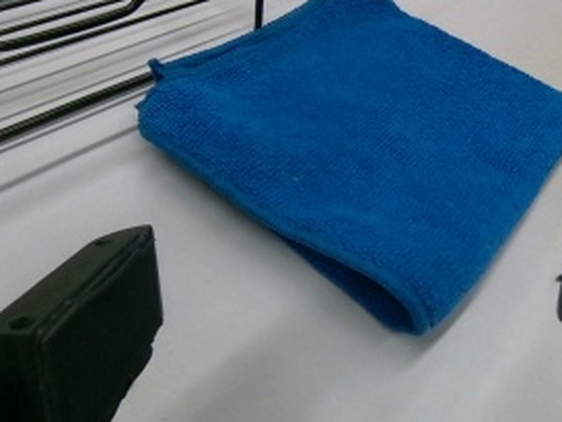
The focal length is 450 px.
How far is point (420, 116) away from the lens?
0.201 metres

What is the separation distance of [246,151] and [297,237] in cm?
4.2

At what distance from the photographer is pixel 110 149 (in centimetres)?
19.6

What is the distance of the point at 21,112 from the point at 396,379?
19.3cm

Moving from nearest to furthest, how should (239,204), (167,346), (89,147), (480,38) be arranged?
(167,346) < (239,204) < (89,147) < (480,38)

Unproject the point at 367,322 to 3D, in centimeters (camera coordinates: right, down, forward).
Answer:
(3.0, 3.8, 15.2)

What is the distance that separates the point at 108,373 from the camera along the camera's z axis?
0.247 feet

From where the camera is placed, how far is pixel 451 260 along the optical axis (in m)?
0.153

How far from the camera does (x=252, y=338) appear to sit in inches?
5.80

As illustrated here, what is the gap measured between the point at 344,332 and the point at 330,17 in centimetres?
16.3

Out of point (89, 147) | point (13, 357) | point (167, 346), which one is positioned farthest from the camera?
point (89, 147)

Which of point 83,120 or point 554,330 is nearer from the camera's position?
point 554,330

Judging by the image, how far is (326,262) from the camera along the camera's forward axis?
0.165 meters

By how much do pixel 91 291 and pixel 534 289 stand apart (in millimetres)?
155

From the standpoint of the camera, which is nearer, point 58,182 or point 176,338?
point 176,338

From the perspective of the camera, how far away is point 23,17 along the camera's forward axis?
0.831ft

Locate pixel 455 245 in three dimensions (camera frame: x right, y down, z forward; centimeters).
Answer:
(6.4, 1.3, 15.8)

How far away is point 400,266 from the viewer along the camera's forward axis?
0.485 feet

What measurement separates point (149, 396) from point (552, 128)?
199 mm

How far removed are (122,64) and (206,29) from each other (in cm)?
5.2

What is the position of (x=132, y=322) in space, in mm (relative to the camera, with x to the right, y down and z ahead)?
(-27, 20, 83)

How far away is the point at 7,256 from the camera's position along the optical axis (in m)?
0.163

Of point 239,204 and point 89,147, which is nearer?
point 239,204
